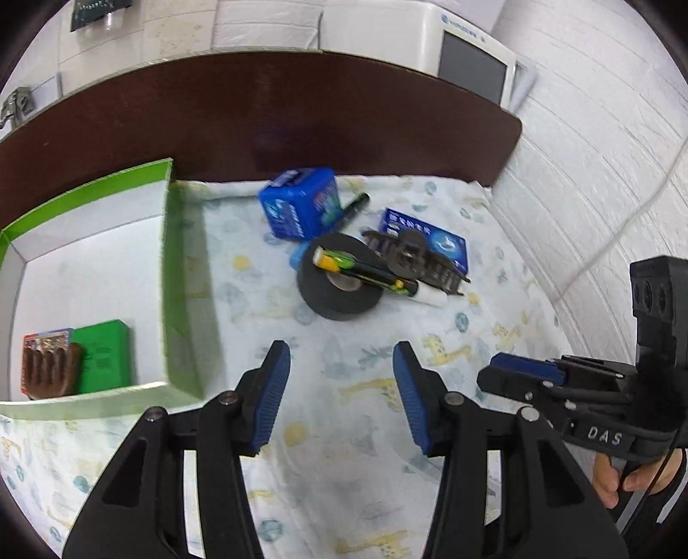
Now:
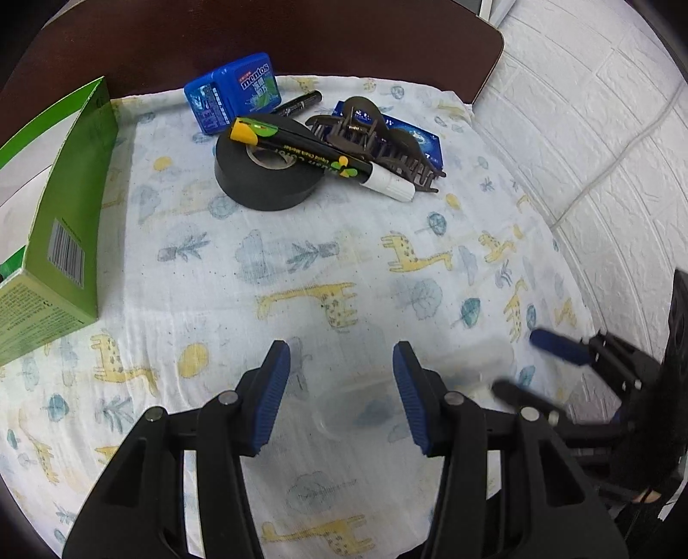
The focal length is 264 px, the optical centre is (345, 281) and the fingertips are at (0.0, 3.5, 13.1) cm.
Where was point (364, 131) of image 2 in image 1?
[414, 256]
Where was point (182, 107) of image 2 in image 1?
[247, 199]
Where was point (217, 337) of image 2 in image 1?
[311, 418]
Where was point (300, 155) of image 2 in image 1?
[368, 281]
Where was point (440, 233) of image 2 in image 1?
[464, 330]
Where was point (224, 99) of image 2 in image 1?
[301, 218]
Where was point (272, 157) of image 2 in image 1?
[346, 280]
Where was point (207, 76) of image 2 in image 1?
[285, 192]
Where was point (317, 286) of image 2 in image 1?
[379, 379]
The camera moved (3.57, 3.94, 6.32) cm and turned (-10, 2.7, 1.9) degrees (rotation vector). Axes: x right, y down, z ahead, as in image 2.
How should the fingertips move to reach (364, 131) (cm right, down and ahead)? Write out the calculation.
Match in image 1: (414, 256)
Lens distortion: too large to triangulate
Estimated depth ≈ 15.7 cm
Right of the camera ≈ 1.3 cm
Down from the camera ≈ -10.1 cm
From the fingertips = (right, down, depth) − fingertips = (1.3, -10.1, 15.7) − (0.0, 3.5, 13.1) = (1.3, -13.6, 2.6) cm
Would the fingertips close on that exact spot? no
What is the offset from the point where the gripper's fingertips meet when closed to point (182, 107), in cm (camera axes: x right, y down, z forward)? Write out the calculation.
Match in image 1: (247, 199)
Lens distortion: too large to triangulate
Estimated depth ≈ 17.9 cm
Right of the camera ≈ -15.9 cm
Down from the camera ≈ -17.0 cm
From the fingertips = (right, down, depth) − fingertips = (-15.9, -17.0, 17.9) − (0.0, 3.5, 13.1) = (-15.9, -20.5, 4.8) cm
Would the fingertips close on that exact spot? no
